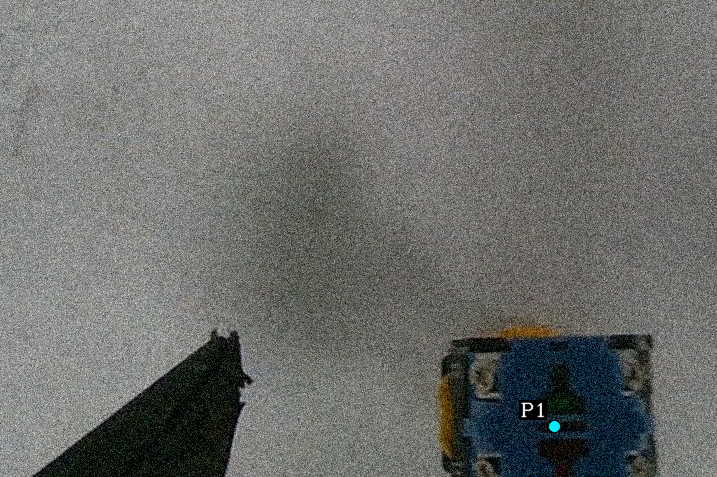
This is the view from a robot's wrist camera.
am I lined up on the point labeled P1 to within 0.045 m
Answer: Yes
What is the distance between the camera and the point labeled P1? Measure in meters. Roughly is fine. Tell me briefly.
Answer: Approximately 0.12 m.
